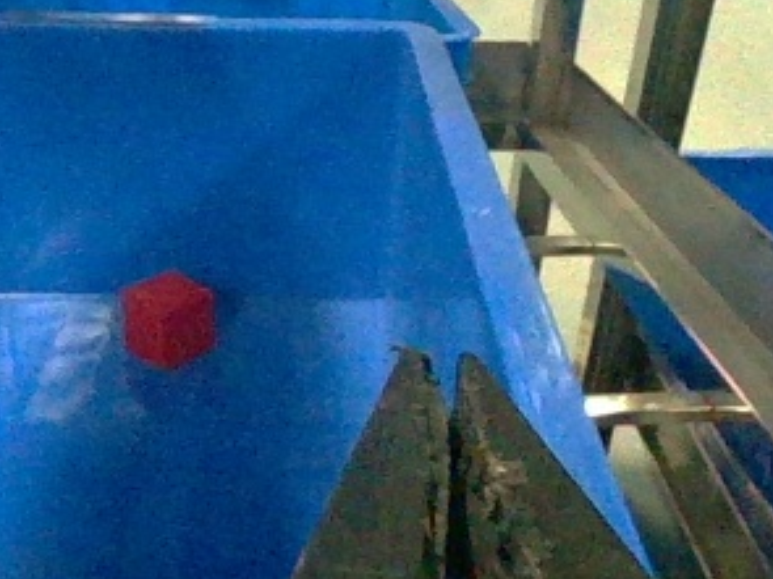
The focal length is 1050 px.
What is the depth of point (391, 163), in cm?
58.7
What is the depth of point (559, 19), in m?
0.995
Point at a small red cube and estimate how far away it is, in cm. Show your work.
Location: (166, 310)
Endpoints: (164, 274), (176, 367)
Apparent size = sqrt((176 - 164)^2 + (367 - 274)^2) = 94 px
Real size ≈ 5.0 cm
Depth = focal length * real size / apparent size = 1050 * 5.0 / 94 = 55.9 cm
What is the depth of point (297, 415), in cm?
52.2
